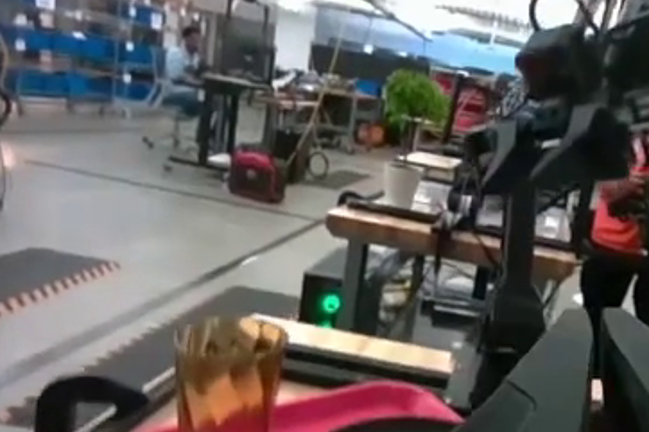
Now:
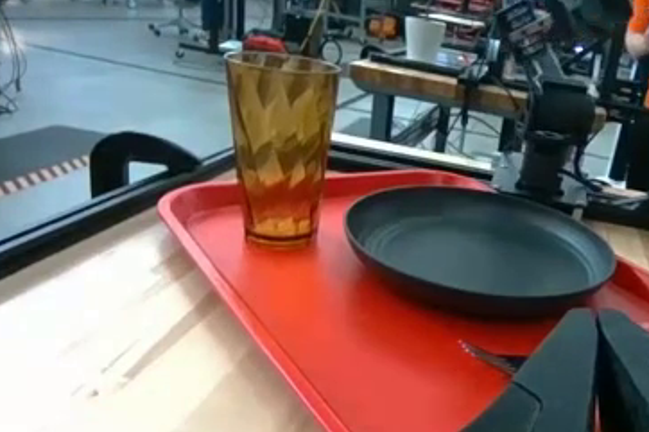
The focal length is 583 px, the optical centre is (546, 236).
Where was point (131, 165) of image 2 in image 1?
[79, 407]
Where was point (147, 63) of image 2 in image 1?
[136, 177]
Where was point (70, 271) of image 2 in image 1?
out of view
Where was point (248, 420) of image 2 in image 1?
out of view
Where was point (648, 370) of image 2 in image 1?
on the gripper
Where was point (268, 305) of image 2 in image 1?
out of view
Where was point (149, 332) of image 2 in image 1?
out of view
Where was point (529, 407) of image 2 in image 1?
on the gripper
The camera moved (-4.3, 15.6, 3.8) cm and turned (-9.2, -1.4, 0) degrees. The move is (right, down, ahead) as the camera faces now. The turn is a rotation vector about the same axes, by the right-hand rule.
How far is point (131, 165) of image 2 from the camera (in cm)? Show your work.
Match in image 1: (79, 407)
Lens distortion: too large to triangulate
Depth ≈ 60.6 cm
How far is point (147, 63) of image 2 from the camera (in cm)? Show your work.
Match in image 1: (136, 177)
Lens distortion: too large to triangulate
Depth ≈ 494.3 cm
